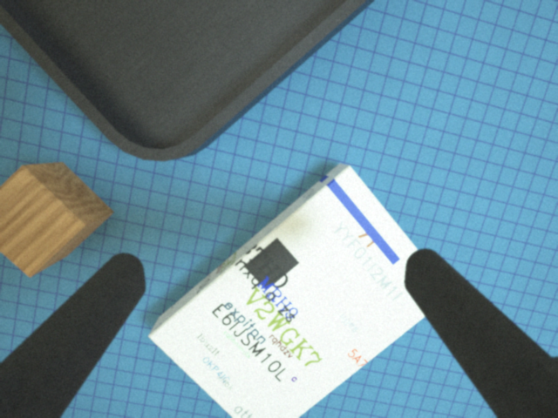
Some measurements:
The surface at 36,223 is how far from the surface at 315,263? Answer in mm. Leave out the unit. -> 115
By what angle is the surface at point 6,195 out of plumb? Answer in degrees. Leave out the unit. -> 90
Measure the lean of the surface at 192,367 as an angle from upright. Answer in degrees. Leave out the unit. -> 90
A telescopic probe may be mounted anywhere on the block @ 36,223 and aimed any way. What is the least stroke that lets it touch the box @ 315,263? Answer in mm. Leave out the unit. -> 53
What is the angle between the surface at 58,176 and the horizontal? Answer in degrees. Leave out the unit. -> 90
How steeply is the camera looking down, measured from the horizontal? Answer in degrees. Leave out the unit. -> 80
